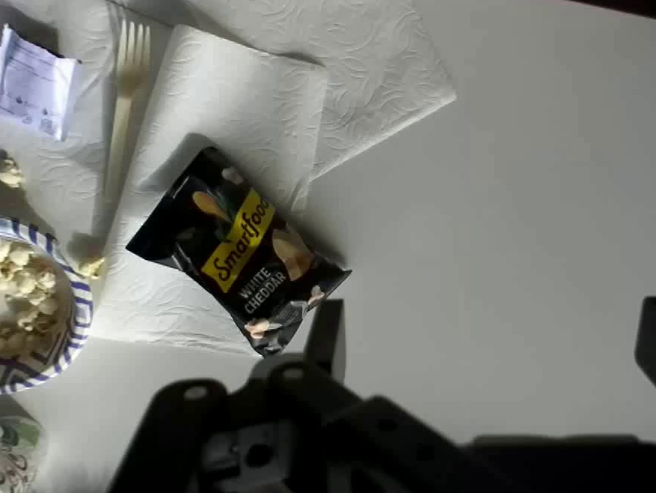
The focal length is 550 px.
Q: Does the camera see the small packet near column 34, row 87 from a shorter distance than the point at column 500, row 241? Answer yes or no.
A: Yes.
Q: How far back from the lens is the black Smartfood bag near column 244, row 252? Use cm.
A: 48.4 cm.
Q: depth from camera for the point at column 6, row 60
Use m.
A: 0.473 m.
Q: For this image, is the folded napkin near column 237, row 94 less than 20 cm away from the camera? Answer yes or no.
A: No.
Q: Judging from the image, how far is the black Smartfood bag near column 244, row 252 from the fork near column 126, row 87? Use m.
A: 0.173 m.
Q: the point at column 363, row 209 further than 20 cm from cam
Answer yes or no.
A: Yes.
